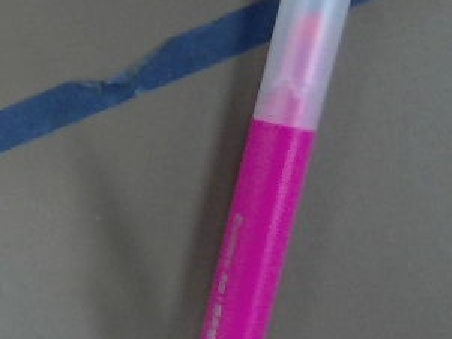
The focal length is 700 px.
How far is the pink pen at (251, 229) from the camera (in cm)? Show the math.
Actual size ~ 1.6 cm
Opposite edges: (227, 223), (289, 239)
Size in the image = sqrt((289 - 227)**2 + (239 - 223)**2) = 64 px
Depth = focal length * actual size / size in the image = 700 * 1.6 / 64 = 17.5 cm
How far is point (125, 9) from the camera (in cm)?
17.4
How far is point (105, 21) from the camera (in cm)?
17.4
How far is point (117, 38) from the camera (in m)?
0.175
